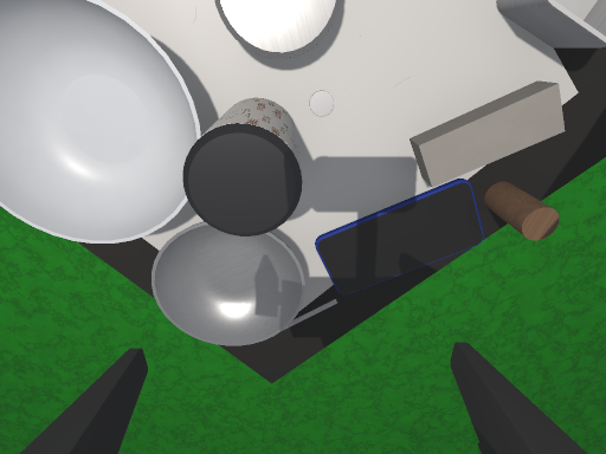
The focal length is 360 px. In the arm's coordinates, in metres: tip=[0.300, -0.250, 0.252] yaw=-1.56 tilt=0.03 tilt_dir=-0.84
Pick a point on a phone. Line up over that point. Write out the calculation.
Phone: pixel (401, 237)
Spot straight below the gripper: (292, 171)
Offset right in the picture ≈ 0.102 m
Offset up in the picture ≈ -0.064 m
Picture right, in the arm's axes = (cos(yaw), sin(yaw)) = (cos(-1.56), sin(-1.56)) = (0.011, -1.000)
Picture up, in the arm's axes = (-sin(yaw), cos(yaw)) = (1.000, 0.011)
Move = offset right × picture right + offset up × picture up = 0.102 × (0.011, -1.000) + (-0.064) × (1.000, 0.011) = (-0.063, -0.103) m
Goal = tip + move = (0.300, -0.250) + (-0.063, -0.103) = (0.237, -0.353) m
Distance to move = √((-0.063)² + (-0.103)²) = 0.121 m
Lined up to begin with (within 0.02 m)? 0.121 ≥ 0.02, so no
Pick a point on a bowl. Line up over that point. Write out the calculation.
Bowl: pixel (227, 285)
Spot straight below the gripper: (292, 171)
Offset right in the picture ≈ -0.070 m
Offset up in the picture ≈ -0.117 m
Picture right, in the arm's axes = (cos(yaw), sin(yaw)) = (cos(-1.56), sin(-1.56)) = (0.011, -1.000)
Picture up, in the arm's axes = (-sin(yaw), cos(yaw)) = (1.000, 0.011)
Move = offset right × picture right + offset up × picture up = -0.070 × (0.011, -1.000) + (-0.117) × (1.000, 0.011) = (-0.118, 0.069) m
Goal = tip + move = (0.300, -0.250) + (-0.118, 0.069) = (0.182, -0.181) m
Distance to move = √((-0.118)² + 0.069²) = 0.137 m
Lined up to begin with (within 0.02 m)? 0.137 ≥ 0.02, so no
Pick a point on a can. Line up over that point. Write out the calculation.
Can: pixel (245, 169)
Spot straight below the gripper: (292, 171)
Offset right in the picture ≈ -0.026 m
Offset up in the picture ≈ 0.040 m
Picture right, in the arm's axes = (cos(yaw), sin(yaw)) = (cos(-1.56), sin(-1.56)) = (0.011, -1.000)
Picture up, in the arm's axes = (-sin(yaw), cos(yaw)) = (1.000, 0.011)
Move = offset right × picture right + offset up × picture up = -0.026 × (0.011, -1.000) + 0.040 × (1.000, 0.011) = (0.040, 0.026) m
Goal = tip + move = (0.300, -0.250) + (0.040, 0.026) = (0.340, -0.224) m
Distance to move = √(0.040² + 0.026²) = 0.048 m
Lined up to begin with (within 0.02 m)? 0.048 ≥ 0.02, so no
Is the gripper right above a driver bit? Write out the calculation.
Driver bit: pixel (311, 312)
Spot straight below the gripper: (292, 171)
Offset right in the picture ≈ 0.016 m
Offset up in the picture ≈ -0.157 m
Picture right, in the arm's axes = (cos(yaw), sin(yaw)) = (cos(-1.56), sin(-1.56)) = (0.011, -1.000)
Picture up, in the arm's axes = (-sin(yaw), cos(yaw)) = (1.000, 0.011)
Move = offset right × picture right + offset up × picture up = 0.016 × (0.011, -1.000) + (-0.157) × (1.000, 0.011) = (-0.157, -0.018) m
Goal = tip + move = (0.300, -0.250) + (-0.157, -0.018) = (0.143, -0.268) m
Distance to move = √((-0.157)² + (-0.018)²) = 0.158 m
Lined up (within 0.02 m)? 0.158 ≥ 0.02, so no
